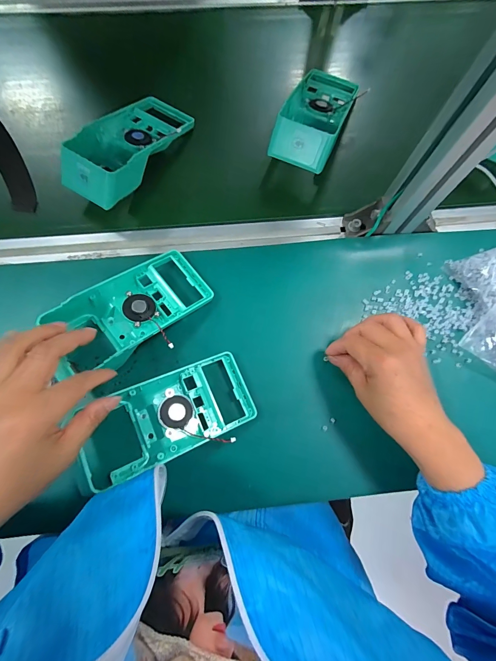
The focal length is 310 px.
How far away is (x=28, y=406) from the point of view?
8.84 inches

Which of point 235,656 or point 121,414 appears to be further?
point 121,414

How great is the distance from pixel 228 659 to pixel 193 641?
0.023 metres

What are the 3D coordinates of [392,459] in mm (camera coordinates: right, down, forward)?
(153, 137, 330)

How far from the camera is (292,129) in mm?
391

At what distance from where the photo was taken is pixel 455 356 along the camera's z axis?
0.373 meters

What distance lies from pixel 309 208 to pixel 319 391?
25.4cm

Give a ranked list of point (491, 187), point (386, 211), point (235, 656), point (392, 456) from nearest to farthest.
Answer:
point (235, 656), point (392, 456), point (386, 211), point (491, 187)

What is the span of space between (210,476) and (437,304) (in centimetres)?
33.6

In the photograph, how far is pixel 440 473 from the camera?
0.272 meters

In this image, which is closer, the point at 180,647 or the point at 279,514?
the point at 180,647

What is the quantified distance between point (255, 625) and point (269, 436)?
0.593 feet

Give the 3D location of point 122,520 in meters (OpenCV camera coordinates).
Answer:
(-0.092, 0.140, 0.230)

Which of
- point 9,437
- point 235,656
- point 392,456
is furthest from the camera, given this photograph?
point 392,456

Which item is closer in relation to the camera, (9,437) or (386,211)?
(9,437)

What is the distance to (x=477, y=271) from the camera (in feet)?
1.225

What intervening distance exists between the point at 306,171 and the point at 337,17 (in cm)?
36.1

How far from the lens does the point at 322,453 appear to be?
0.344 metres

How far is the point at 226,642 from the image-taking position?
189 mm

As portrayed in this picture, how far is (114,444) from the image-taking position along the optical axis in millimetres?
339

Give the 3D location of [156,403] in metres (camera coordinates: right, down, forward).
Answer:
(-0.097, 0.078, 0.330)

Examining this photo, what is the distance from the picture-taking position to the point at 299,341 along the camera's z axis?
0.371 metres

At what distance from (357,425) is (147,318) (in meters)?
0.263
